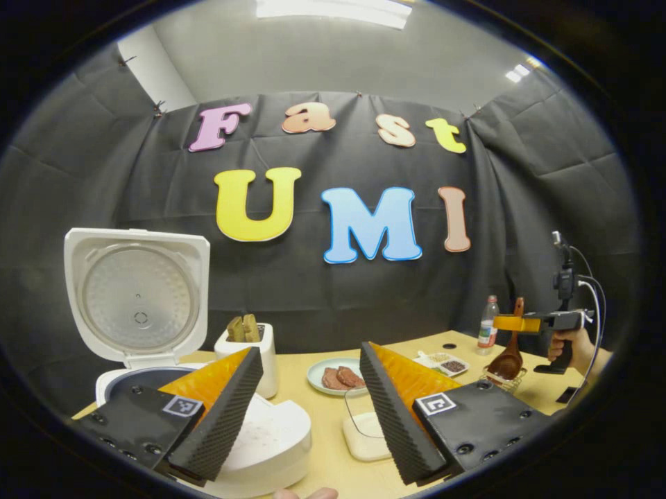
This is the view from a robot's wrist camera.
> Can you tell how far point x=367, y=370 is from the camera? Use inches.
4.7 inches
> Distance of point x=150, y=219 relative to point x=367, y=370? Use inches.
38.5 inches
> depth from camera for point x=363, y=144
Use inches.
33.6 inches
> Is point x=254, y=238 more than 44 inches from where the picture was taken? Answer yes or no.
no
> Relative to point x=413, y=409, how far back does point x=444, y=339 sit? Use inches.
27.9 inches
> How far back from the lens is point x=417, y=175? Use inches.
33.9 inches
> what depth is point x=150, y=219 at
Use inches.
26.6 inches
